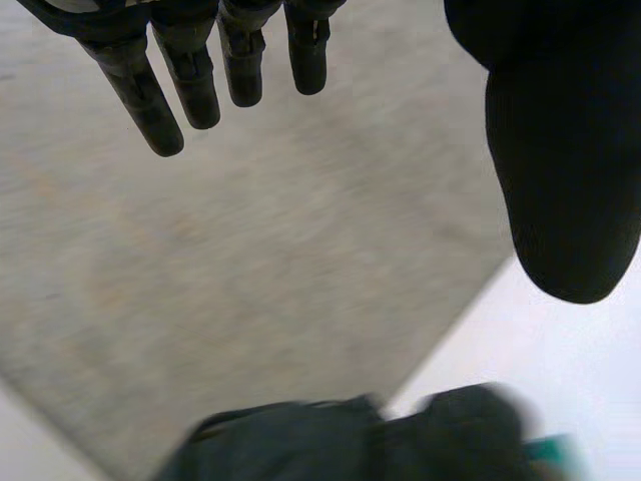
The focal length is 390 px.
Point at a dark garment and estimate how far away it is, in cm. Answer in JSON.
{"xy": [464, 438], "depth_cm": 24.6}
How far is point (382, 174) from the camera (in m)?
0.625
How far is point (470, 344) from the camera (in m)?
0.540
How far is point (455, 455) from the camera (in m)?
0.235
